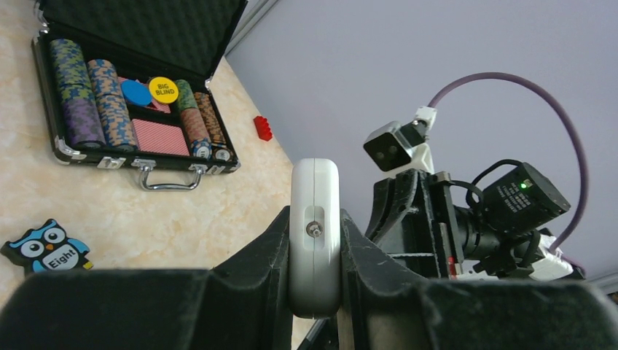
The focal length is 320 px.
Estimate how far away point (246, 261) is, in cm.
8.6
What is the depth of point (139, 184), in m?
0.47
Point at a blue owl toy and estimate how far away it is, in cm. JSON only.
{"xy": [48, 246], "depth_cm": 32.5}
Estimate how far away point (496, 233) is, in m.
0.32
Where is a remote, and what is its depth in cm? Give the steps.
Pixel: (315, 211)
Endpoints: (314, 158), (314, 318)
Span in pixels = 318 - 158 = 160 px
Actual span ≈ 5.3 cm
Distance = focal length * actual span / span in pixels = 320 * 5.3 / 160 = 10.6 cm
